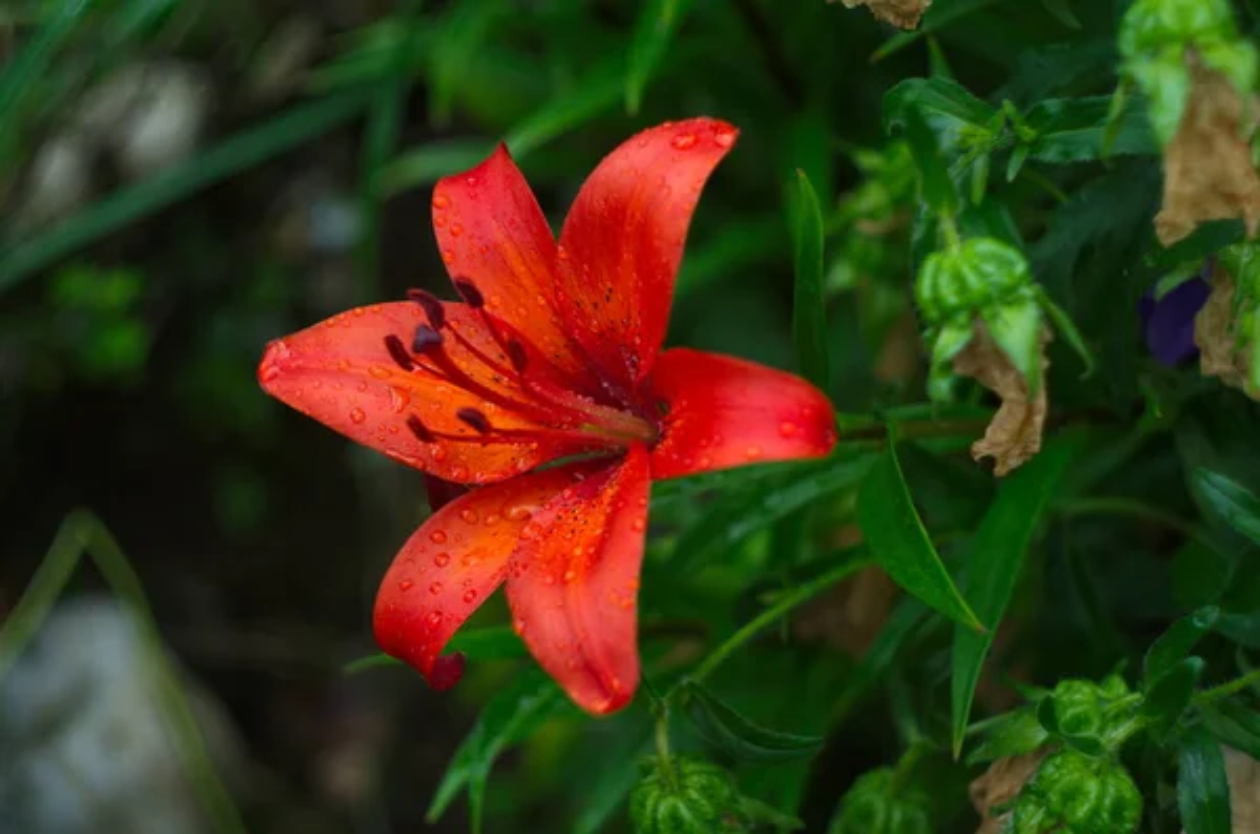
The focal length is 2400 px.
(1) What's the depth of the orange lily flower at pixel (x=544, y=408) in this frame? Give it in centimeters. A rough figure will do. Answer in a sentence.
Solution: The orange lily flower at pixel (x=544, y=408) lies at roughly 50 cm from the camera.
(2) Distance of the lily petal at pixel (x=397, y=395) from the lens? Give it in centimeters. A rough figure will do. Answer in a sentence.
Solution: Relative to the camera, the lily petal at pixel (x=397, y=395) sits at a depth of 50 cm.
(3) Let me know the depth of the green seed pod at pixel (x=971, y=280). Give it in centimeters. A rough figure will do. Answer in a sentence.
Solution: The distance between the lens and the green seed pod at pixel (x=971, y=280) is 44 cm.
